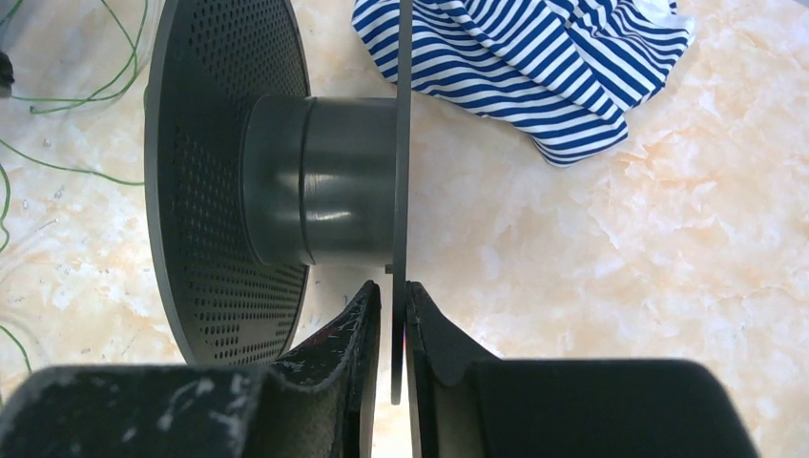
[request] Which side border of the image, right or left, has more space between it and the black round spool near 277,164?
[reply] right
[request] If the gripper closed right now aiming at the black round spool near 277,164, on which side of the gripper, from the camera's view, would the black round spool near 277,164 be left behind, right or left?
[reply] left
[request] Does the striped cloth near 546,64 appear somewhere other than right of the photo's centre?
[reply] no
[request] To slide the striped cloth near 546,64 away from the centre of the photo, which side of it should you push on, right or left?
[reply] left
